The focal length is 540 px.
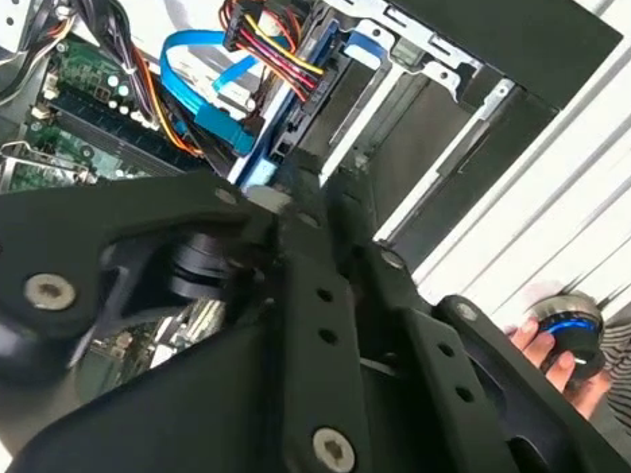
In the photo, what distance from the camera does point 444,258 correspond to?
1.608 feet

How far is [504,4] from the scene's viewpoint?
0.205 metres

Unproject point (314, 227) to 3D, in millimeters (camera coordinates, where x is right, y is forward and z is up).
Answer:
(0, 124, 2)

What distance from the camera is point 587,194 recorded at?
1.467 feet

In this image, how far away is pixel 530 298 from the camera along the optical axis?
51.1 centimetres

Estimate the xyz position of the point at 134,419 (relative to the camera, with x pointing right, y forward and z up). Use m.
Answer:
(-0.022, 0.065, -0.023)

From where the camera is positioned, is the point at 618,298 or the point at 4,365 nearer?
the point at 4,365

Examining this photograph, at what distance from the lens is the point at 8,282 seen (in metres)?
0.068

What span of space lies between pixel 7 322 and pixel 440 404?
63 mm

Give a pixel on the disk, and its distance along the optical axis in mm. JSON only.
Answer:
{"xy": [357, 96], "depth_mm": 248}

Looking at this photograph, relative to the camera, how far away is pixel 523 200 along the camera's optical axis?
1.487 ft

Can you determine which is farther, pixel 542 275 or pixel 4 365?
pixel 542 275

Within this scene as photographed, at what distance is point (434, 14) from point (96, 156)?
31.1 centimetres

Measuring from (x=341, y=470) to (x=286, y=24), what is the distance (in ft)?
0.850

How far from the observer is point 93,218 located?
8.6cm

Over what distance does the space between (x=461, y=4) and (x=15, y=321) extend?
0.197 m

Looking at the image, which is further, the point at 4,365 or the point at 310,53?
the point at 310,53

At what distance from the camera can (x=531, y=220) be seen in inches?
18.26
